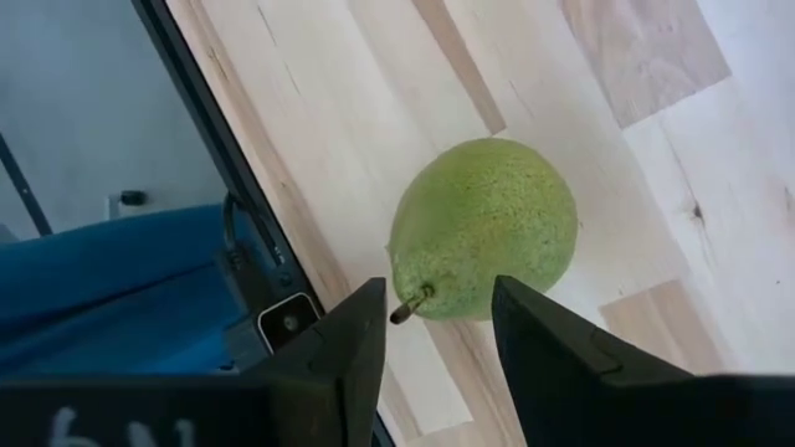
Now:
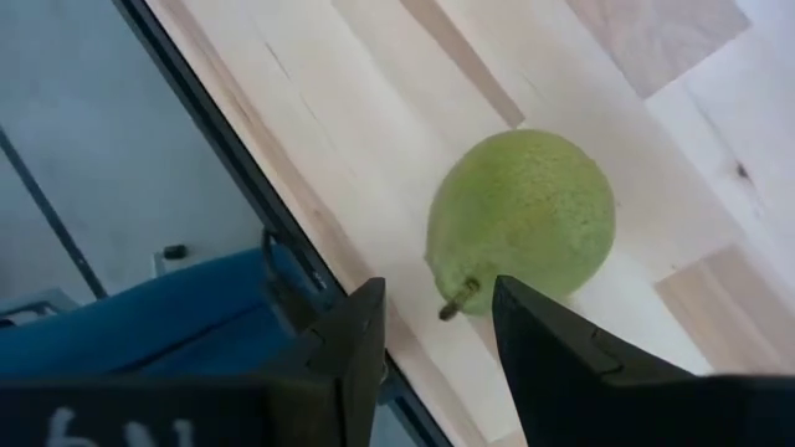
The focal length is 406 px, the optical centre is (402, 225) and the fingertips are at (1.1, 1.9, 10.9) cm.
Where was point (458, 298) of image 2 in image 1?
[412, 301]
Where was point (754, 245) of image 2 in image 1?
[696, 283]
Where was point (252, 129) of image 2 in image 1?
[228, 88]
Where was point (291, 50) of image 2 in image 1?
[281, 14]
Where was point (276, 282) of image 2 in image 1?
[234, 252]
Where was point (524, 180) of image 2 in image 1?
[495, 192]
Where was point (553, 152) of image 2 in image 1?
[527, 167]
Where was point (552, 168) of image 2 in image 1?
[524, 183]
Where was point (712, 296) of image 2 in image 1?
[650, 324]
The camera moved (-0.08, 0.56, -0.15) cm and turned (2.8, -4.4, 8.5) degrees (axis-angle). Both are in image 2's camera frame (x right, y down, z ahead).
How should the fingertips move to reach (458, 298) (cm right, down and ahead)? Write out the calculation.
In image 1: (412, 301)
Lens distortion: small
With the camera's turn undone = (412, 301) rotated by (-2.8, 4.4, -8.5) degrees = (456, 318)
Disparity in y = 318 - 298 = 20 px
Pixels from centre = 318 - 225 = 93 px
Depth = (focal length · move down - pixels from centre · move ahead) / disparity = (406 · 0.56 - 93 · (-0.15)) / 20 = (227.36 - (-13.95)) / 20 = 241.31 / 20 = 12.1 cm
Right of the camera = (x - centre x) · depth / focal length = (458 - 402) · 12.1 / 406 = 1.7 cm
Down from the camera = (y - centre y) · depth / focal length = (298 - 225) · 12.1 / 406 = 2.2 cm
From the fingertips = (right, down, depth) - fingertips = (1.7, 2.2, 12.1) - (1.1, 1.9, 10.9) = (0.6, 0.3, 1.2) cm
If I closed now, would that point be between the fingertips? maybe
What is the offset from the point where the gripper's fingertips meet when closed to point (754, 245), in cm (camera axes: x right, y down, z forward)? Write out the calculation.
In image 1: (696, 283)
Lens distortion: small
With the camera's turn undone = (696, 283) rotated by (-2.8, 4.4, -8.5) degrees = (756, 258)
Disparity in y = 258 - 245 = 13 px
Pixels from centre = 258 - 225 = 33 px
Depth = (focal length · move down - pixels from centre · move ahead) / disparity = (406 · 0.56 - 33 · (-0.15)) / 13 = (227.36 - (-4.95)) / 13 = 232.31 / 13 = 17.9 cm
Right of the camera ≈ 15.8 cm
Down from the camera ≈ 0.9 cm
From the fingertips = (right, down, depth) - fingertips = (15.8, 0.9, 17.9) - (1.1, 1.9, 10.9) = (14.7, -1.0, 7.0) cm
If I closed now, would that point be between the fingertips? no
